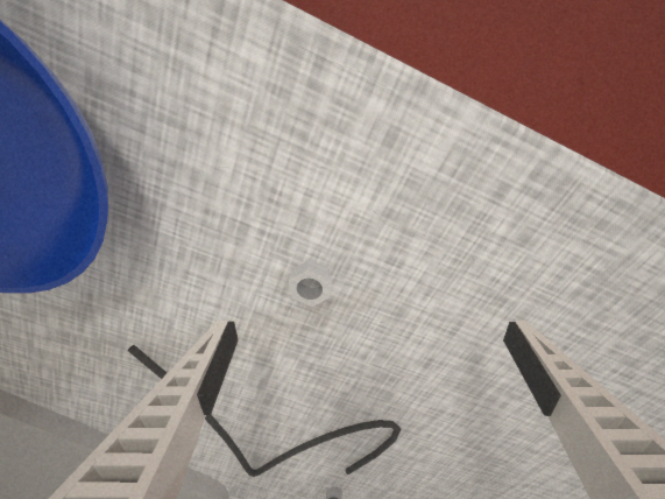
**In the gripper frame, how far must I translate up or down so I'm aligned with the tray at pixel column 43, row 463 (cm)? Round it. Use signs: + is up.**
-19

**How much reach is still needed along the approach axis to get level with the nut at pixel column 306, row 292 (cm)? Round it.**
4

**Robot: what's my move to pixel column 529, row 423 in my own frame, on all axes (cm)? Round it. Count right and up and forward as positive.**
(+11, -12, +4)

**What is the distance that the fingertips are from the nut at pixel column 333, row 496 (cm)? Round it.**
22

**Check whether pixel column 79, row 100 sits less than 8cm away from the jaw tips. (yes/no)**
no

